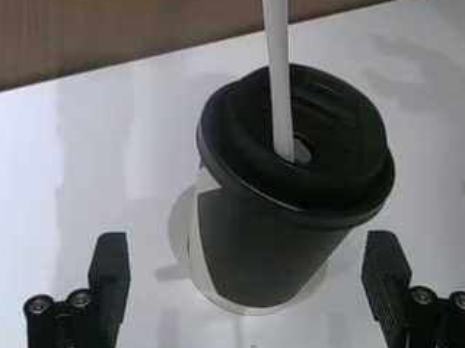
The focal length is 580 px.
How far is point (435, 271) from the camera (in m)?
0.355
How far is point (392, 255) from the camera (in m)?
0.169
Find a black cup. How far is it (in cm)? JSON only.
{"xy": [271, 217], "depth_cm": 22.9}
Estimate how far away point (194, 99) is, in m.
0.422
